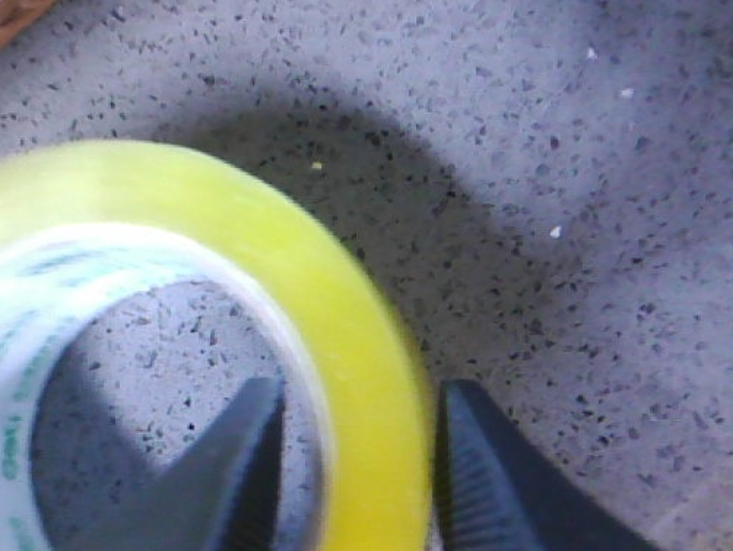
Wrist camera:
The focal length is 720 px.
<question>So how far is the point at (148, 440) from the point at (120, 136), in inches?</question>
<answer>2.8 in</answer>
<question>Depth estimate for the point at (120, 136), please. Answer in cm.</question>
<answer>17.3 cm</answer>
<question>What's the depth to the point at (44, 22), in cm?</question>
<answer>17.8 cm</answer>
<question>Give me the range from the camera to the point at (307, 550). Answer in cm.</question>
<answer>12.0 cm</answer>
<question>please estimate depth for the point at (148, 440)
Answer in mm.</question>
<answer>165 mm</answer>
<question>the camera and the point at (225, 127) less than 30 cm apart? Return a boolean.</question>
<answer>true</answer>
